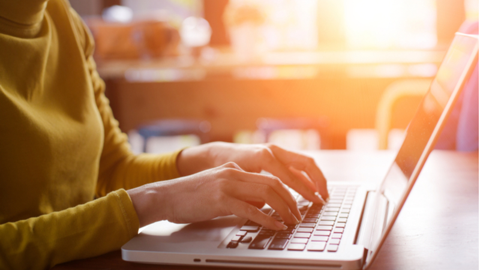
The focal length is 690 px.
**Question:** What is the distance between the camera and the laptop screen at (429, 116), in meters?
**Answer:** 0.700m

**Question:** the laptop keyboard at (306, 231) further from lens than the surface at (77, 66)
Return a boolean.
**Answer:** False

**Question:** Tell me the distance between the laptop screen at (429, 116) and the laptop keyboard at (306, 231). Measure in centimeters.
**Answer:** 17.6cm

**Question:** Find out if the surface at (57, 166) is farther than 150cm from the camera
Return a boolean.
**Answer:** False

